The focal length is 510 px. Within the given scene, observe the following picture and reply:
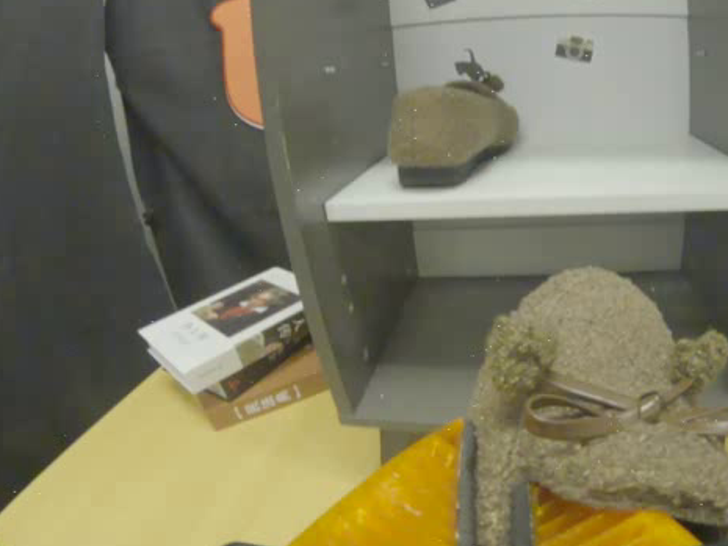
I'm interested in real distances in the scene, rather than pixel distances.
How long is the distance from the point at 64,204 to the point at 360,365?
797 millimetres

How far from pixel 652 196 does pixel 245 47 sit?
769mm

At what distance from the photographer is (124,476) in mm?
536

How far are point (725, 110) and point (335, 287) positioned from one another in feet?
1.27

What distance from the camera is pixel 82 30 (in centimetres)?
83.3

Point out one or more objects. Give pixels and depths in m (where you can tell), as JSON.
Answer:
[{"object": "orange crinkled mat", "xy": [404, 509], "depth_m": 0.100}, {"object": "shoe cabinet", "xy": [342, 125], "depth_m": 0.417}, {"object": "white shelf", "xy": [561, 188], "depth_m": 0.349}, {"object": "pale wooden table", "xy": [154, 509], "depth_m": 0.486}, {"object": "fuzzy brown shoe", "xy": [600, 391]}]

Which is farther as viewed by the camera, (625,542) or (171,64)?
(171,64)

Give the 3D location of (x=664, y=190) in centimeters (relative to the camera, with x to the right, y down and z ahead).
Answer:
(20.6, -6.5, 30.7)

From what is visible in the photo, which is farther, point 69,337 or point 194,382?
point 69,337

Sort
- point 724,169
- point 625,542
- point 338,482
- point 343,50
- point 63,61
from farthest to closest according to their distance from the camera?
point 63,61
point 338,482
point 343,50
point 724,169
point 625,542

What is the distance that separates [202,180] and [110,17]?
48.1 cm

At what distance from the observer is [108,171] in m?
0.97

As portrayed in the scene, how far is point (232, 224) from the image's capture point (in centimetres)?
99.7

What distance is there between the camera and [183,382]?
1.842 feet

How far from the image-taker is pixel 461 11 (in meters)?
0.50

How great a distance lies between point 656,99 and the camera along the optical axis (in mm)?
468

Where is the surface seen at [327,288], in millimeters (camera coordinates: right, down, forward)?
(-28, 14, 392)

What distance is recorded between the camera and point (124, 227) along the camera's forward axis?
3.338ft
